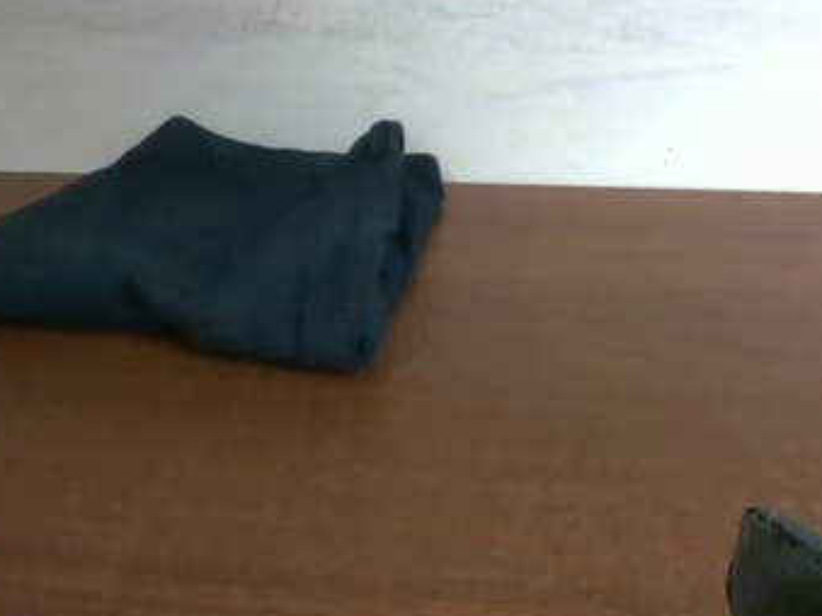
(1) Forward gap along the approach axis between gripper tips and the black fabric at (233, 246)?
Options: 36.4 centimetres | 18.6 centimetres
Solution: 36.4 centimetres
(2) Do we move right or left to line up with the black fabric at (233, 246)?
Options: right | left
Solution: left
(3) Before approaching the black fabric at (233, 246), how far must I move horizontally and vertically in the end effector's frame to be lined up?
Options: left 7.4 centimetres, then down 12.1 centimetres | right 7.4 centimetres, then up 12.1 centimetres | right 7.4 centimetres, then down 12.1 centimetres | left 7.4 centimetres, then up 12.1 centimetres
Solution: left 7.4 centimetres, then down 12.1 centimetres
